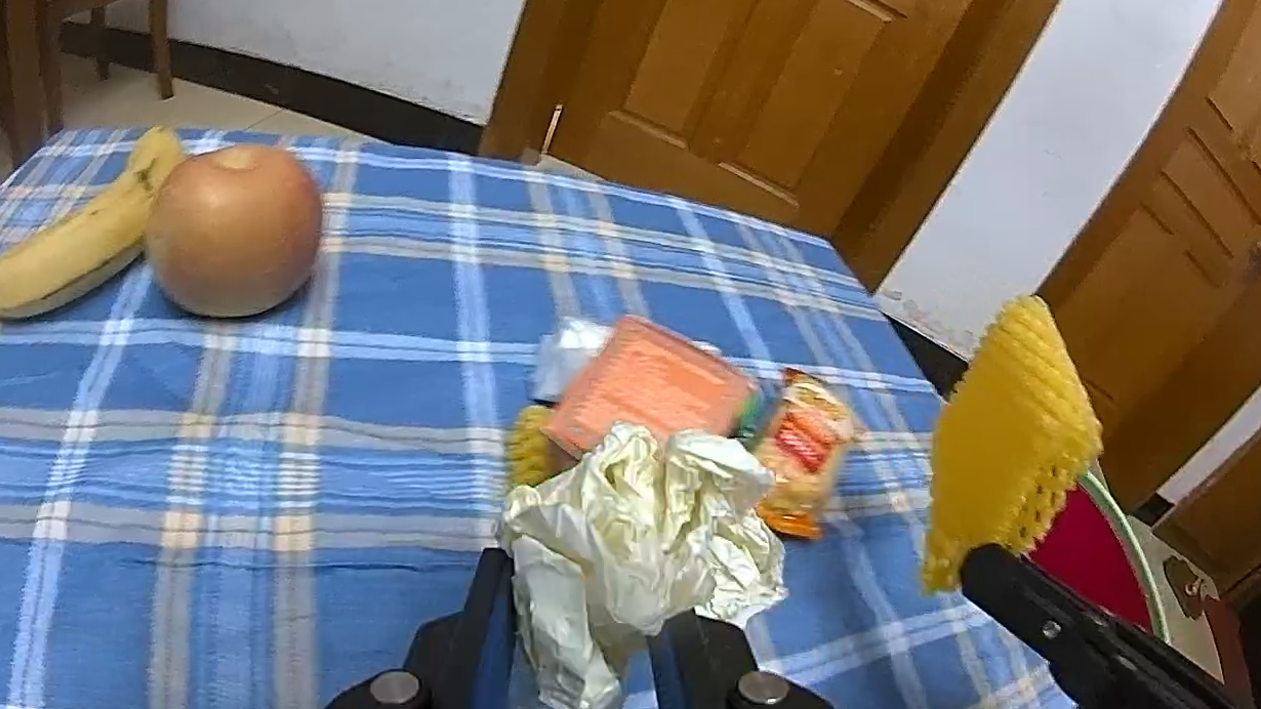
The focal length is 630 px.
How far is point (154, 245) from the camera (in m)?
0.181
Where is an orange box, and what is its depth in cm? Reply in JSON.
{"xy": [655, 379], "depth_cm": 17.9}
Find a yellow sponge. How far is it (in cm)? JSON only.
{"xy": [1014, 439], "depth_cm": 14.7}
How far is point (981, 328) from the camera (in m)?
1.341
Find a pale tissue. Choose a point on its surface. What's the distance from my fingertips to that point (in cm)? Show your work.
Where the fingertips would meet: at (587, 572), depth ≈ 13.1 cm
Pale tissue: at (638, 536), depth ≈ 10.2 cm
Forward = object depth - fingertip depth = 10.2 - 13.1 = -2.9 cm
Right of the fingertips ≈ 0.8 cm
Down from the fingertips ≈ -1.4 cm
Distance = √(forward² + right² + down²) = √((-2.9)² + 0.8² + (-1.4)²) = 3.3 cm
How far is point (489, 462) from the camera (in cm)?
21.9
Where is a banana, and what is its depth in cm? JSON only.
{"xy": [74, 254], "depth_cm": 18.0}
